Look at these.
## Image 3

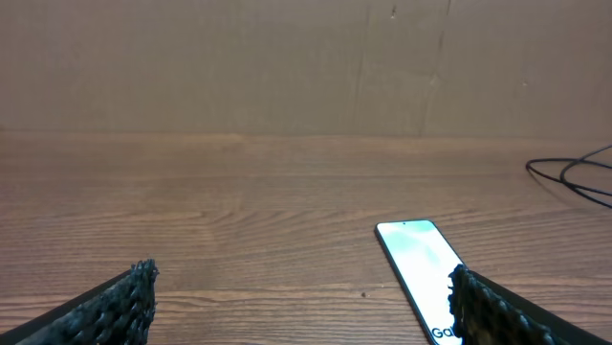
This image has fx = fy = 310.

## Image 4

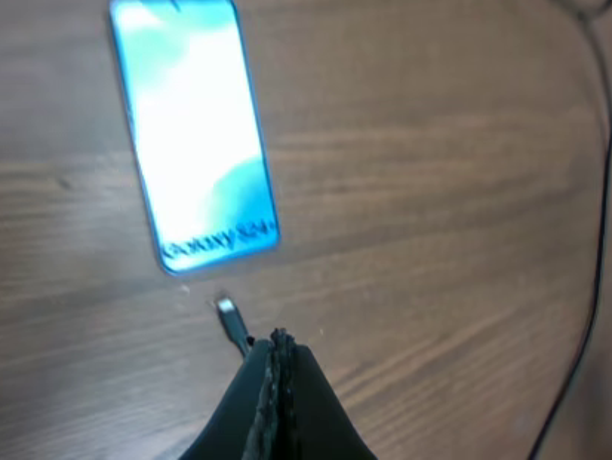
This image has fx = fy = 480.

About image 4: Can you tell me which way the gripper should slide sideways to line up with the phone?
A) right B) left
B
